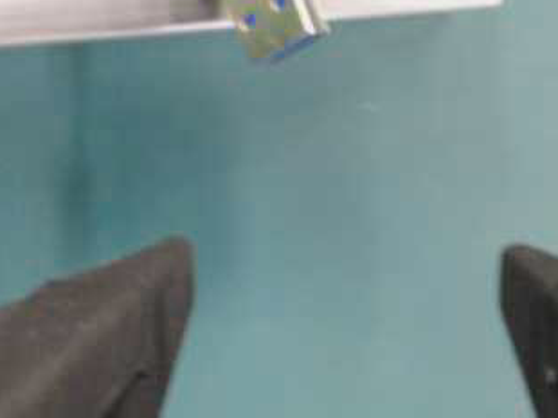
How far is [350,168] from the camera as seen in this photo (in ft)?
0.700

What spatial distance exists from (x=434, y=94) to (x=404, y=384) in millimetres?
56

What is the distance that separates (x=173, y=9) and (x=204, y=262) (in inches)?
2.14

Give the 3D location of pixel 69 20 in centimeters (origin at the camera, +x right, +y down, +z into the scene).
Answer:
(-3.2, -2.9, 17.5)

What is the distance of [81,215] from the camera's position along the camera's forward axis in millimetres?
209

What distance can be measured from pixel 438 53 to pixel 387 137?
0.018m

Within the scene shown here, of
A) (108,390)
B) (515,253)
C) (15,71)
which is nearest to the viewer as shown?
(108,390)

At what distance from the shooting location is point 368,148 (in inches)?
8.40

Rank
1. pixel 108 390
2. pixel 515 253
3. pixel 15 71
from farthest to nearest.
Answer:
1. pixel 15 71
2. pixel 515 253
3. pixel 108 390

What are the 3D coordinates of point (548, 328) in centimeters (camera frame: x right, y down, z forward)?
(3.4, 1.5, 14.2)

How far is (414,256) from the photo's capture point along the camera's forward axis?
0.713 ft

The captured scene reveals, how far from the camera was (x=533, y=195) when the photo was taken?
8.60 inches

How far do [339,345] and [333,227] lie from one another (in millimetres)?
23

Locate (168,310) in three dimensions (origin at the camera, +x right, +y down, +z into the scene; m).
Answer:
(-0.014, 0.013, 0.150)

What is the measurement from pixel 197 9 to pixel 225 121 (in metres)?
0.037

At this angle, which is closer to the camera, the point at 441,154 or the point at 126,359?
the point at 126,359

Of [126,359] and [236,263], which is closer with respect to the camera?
[126,359]

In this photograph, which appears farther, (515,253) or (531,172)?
(531,172)

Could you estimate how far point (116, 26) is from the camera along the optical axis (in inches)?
6.94

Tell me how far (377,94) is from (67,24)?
0.205 ft

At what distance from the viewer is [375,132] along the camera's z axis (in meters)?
0.213

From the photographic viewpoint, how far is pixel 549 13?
214 mm

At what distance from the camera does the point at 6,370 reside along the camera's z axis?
0.338ft
